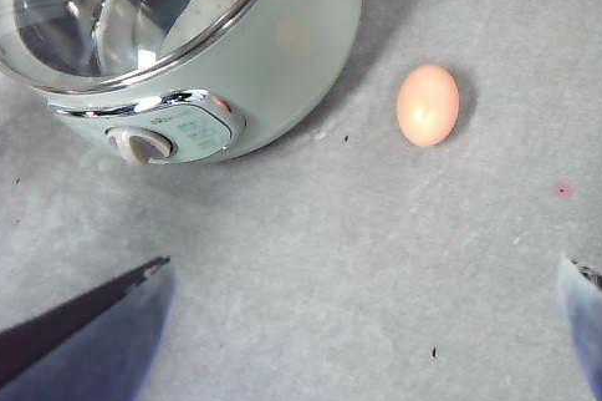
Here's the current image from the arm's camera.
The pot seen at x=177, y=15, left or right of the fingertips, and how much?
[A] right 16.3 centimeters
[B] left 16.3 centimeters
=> [B] left 16.3 centimeters
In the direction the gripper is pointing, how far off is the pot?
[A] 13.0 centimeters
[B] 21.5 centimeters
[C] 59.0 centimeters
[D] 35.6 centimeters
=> [D] 35.6 centimeters
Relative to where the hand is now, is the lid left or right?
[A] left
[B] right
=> [A] left
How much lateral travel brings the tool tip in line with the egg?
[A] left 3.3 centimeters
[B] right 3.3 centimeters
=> [B] right 3.3 centimeters
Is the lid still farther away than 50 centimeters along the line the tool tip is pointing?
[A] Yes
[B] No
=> [B] No
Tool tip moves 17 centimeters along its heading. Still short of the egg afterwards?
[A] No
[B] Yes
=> [B] Yes
